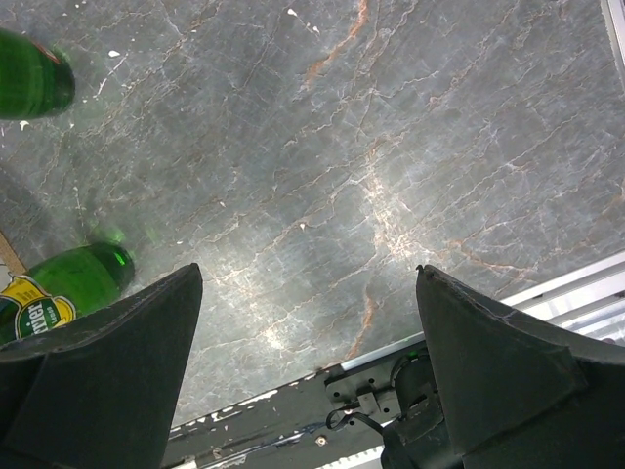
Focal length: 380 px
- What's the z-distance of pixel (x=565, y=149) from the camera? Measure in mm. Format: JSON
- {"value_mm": 340}
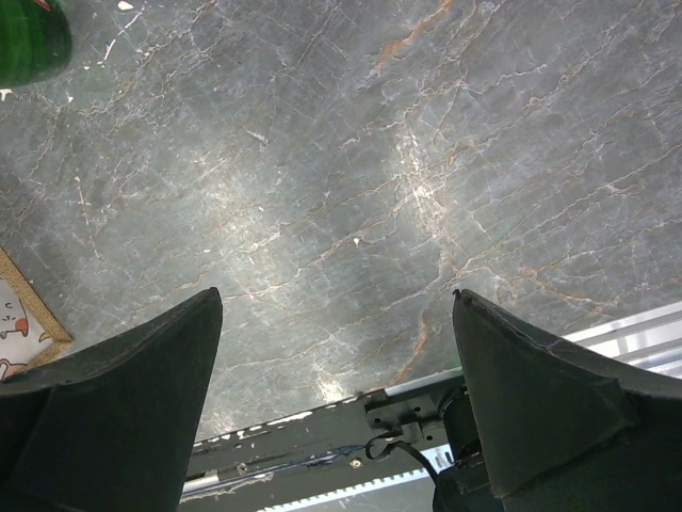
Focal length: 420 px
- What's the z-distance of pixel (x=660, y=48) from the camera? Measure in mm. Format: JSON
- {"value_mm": 276}
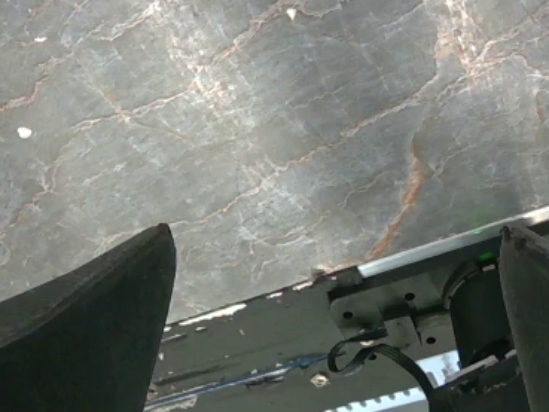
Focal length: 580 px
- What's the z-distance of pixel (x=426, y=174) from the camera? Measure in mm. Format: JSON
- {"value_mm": 307}
